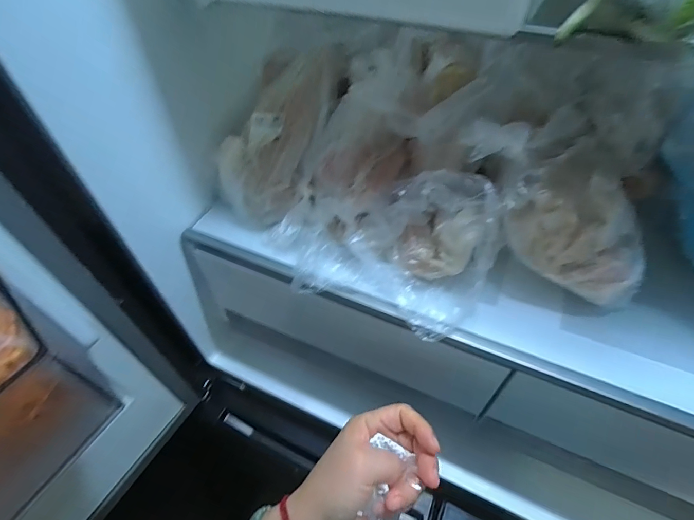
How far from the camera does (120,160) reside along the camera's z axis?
36.3 cm

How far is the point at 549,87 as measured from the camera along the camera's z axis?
1.186ft

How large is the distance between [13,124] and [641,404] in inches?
20.07

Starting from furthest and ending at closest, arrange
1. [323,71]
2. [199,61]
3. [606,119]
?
[323,71], [199,61], [606,119]

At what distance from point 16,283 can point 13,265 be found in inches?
0.48

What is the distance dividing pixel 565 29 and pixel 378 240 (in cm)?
21.5

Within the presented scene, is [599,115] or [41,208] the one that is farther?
[599,115]

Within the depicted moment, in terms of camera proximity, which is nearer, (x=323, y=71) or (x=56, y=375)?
(x=56, y=375)

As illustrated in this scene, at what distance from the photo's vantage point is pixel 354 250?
1.215 feet

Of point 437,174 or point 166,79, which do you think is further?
point 166,79

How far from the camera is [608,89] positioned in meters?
0.360

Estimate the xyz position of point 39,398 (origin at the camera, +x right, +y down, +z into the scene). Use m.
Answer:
(-0.169, 0.076, 0.205)

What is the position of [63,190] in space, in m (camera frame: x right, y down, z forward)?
(-0.231, -0.057, 0.304)

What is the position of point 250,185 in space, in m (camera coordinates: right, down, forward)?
(-0.104, -0.080, 0.402)

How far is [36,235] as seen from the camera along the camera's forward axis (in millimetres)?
283

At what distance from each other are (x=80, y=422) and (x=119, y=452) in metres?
0.272

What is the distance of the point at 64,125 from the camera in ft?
0.971

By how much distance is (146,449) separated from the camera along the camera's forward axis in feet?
1.615

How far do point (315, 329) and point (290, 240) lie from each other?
0.734 feet

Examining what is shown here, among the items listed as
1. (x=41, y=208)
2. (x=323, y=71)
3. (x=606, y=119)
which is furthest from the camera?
(x=323, y=71)

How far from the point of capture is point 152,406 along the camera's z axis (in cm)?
47.3

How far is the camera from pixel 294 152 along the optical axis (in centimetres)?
39.8

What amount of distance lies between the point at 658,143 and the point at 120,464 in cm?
67.4
